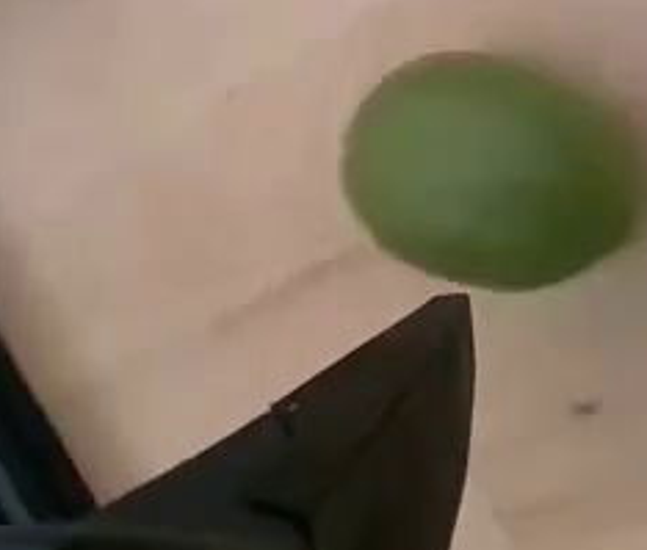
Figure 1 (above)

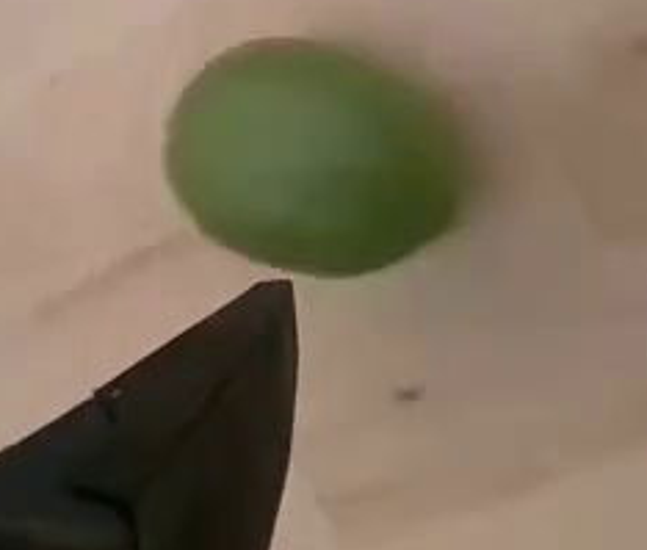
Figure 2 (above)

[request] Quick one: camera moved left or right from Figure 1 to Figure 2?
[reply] right
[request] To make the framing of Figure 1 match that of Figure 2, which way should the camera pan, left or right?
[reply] right
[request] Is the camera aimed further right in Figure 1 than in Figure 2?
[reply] no
